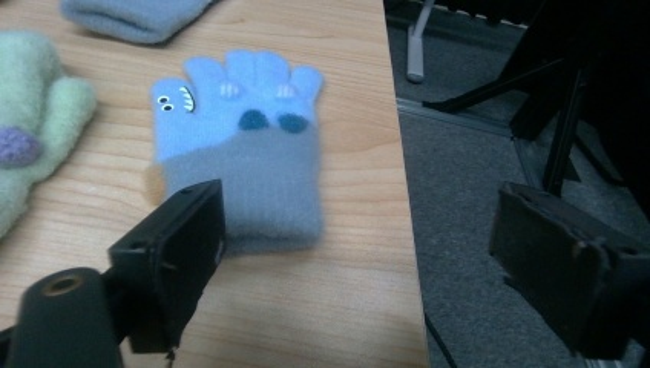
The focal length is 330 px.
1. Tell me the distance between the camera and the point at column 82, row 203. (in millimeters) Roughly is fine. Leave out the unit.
126
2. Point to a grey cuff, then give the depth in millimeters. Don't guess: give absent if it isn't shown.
column 241, row 146, 139 mm
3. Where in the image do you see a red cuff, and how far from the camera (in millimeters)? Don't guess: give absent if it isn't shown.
absent
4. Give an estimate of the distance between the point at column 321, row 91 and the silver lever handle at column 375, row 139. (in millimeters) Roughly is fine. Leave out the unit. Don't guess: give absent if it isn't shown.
absent
